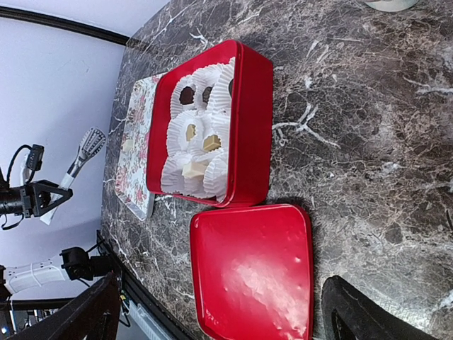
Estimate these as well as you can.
Fingertips to the red lid at pixel <250, 253>: how far?
[A] 94 mm
[B] 183 mm
[C] 48 mm
[B]
Is the robot's tool lined up with the red box at pixel <250, 130>, allowing 50 mm of error?
[A] Yes
[B] No
[A]
How far forward, along the gripper's axis, is the red box at pixel <250, 130> from the tips of the jaws?
[A] 366 mm
[B] 172 mm
[B]
